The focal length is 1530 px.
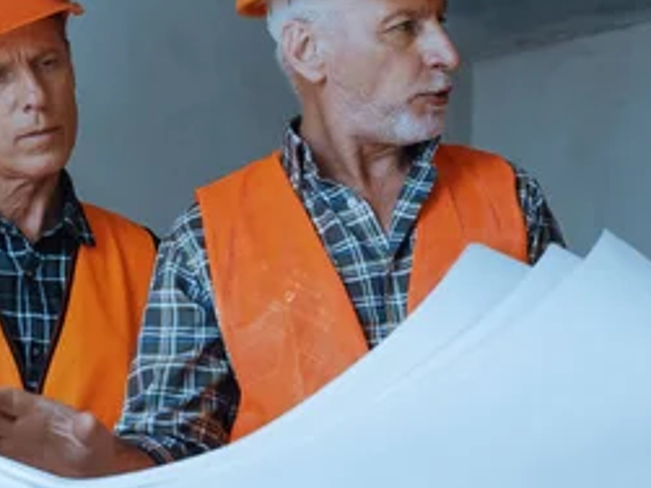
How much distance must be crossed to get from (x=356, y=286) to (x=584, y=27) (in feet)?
11.1

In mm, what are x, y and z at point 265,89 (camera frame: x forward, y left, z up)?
(4483, 174, 451)

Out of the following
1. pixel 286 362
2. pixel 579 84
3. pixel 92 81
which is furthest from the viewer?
pixel 579 84

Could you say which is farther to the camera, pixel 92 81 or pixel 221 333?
pixel 92 81

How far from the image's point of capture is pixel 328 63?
227 centimetres

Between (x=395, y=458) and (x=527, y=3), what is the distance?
4.06 meters

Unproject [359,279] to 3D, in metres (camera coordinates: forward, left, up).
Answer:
(2.12, -0.05, -0.05)

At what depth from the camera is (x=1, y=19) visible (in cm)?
261

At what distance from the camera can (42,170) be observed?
256 centimetres

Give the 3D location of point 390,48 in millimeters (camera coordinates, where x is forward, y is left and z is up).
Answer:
(2245, -95, 288)

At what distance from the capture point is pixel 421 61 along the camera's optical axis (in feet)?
7.34

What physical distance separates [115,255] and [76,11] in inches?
18.1

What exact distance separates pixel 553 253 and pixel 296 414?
23cm

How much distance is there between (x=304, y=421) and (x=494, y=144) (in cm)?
439

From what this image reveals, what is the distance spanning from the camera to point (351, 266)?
2.14 metres

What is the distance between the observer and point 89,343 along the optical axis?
7.92ft

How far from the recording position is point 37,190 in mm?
2604

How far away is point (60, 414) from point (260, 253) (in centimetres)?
53

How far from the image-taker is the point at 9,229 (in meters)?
2.53

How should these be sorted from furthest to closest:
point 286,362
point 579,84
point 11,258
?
point 579,84 → point 11,258 → point 286,362

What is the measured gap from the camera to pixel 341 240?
2.17 meters

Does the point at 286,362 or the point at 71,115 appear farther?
the point at 71,115
